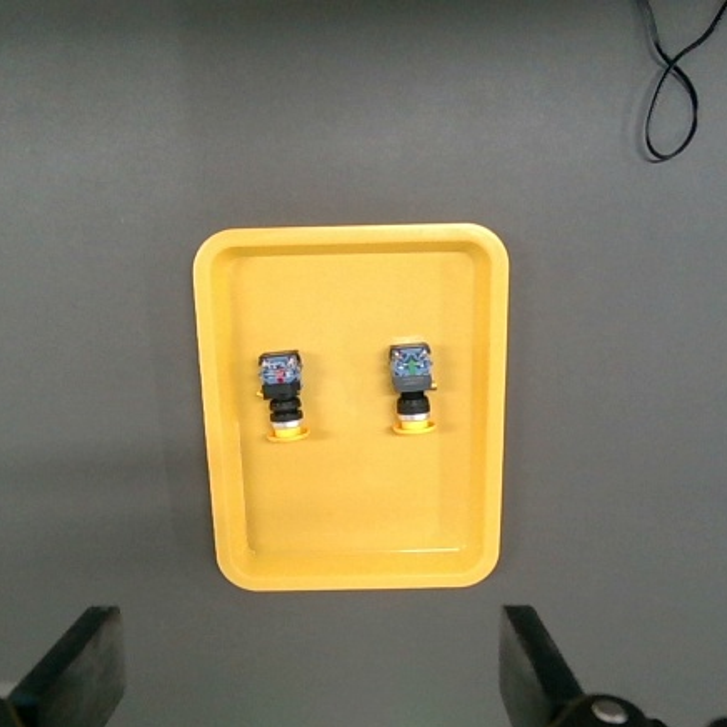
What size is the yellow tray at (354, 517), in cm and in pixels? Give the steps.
True span: about 33.2 cm
Edge pixels: (351, 226), (356, 588)
Span in the image = sqrt((356 - 351)^2 + (588 - 226)^2) = 362 px
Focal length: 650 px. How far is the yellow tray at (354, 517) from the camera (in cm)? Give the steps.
Depth = focal length * true span / span in the image = 650 * 33.2 / 362 = 59.6 cm
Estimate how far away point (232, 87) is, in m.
0.53
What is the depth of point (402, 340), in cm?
58.0
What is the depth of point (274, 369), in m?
0.56
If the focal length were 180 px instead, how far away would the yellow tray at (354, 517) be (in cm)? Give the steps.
Depth = focal length * true span / span in the image = 180 * 33.2 / 362 = 16.5 cm
